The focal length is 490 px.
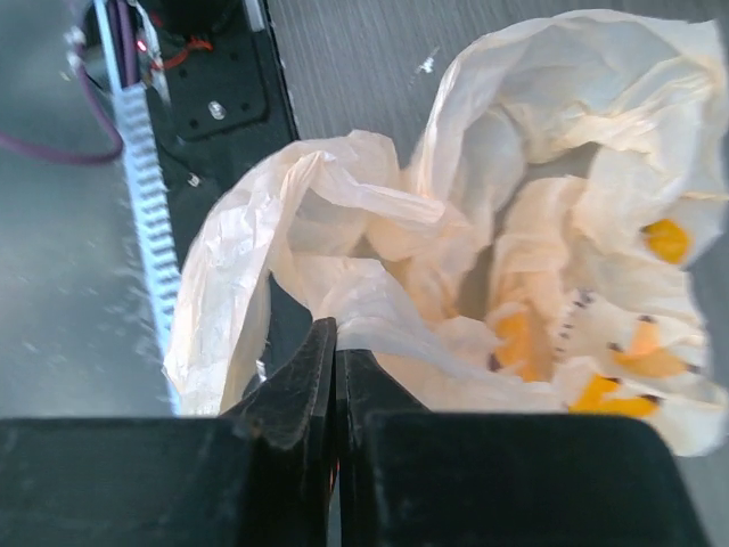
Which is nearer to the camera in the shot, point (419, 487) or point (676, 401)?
point (419, 487)

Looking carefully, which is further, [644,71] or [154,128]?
[154,128]

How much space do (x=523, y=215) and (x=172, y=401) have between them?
0.262 meters

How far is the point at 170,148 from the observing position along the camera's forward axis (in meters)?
0.356

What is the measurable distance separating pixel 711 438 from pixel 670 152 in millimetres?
125

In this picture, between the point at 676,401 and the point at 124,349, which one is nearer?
the point at 676,401

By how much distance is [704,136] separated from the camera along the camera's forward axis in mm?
228

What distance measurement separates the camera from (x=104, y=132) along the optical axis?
36.6cm

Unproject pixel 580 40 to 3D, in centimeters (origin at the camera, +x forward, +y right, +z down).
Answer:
(21.0, 9.0, -9.8)

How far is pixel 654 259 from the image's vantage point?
232mm

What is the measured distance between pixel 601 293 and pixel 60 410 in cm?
36.6

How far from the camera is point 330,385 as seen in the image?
0.096 meters

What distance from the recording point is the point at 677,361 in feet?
0.717

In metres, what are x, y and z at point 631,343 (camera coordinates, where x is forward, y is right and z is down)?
(0.223, 0.119, 0.031)

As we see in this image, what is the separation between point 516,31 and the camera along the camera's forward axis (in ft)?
0.653

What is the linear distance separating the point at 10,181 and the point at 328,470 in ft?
1.340

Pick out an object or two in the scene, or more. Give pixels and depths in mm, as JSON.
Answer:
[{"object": "plastic bag", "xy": [564, 205], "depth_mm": 251}]

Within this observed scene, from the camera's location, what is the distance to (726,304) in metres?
0.308
